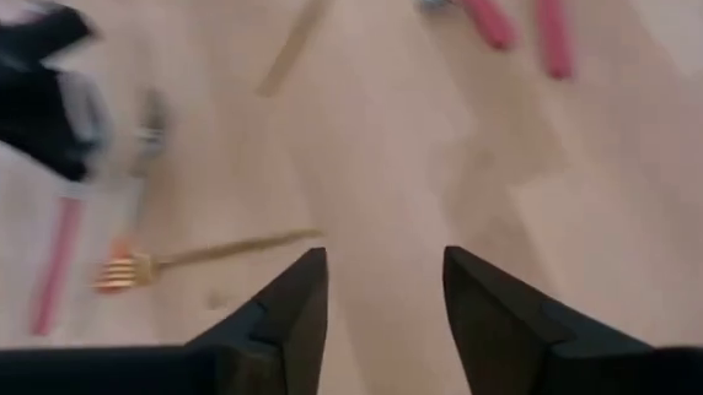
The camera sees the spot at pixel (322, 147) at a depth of 314 millimeters.
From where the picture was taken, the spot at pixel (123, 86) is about 362 millimeters away.
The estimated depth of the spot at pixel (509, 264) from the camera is 269 millimeters.
